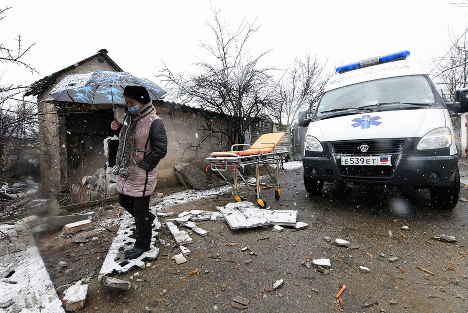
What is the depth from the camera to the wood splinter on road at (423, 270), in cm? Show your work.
Edge pixels: (416, 266), (433, 274)
True size across the view ≈ 17.2 cm
Size in pixels = sqrt((433 - 416)^2 + (274 - 266)^2) = 19 px
Focal length ≈ 210 px
Distance from the camera = focal length * true size / size in pixels = 210 * 17.2 / 19 = 190.1 cm
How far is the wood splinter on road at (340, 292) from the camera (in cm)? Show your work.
Edge pixels: (345, 285), (336, 298)
True size across the view ≈ 12.2 cm
Size in pixels = sqrt((345 - 336)^2 + (298 - 285)^2) = 16 px
Distance from the camera = focal length * true size / size in pixels = 210 * 12.2 / 16 = 160.1 cm
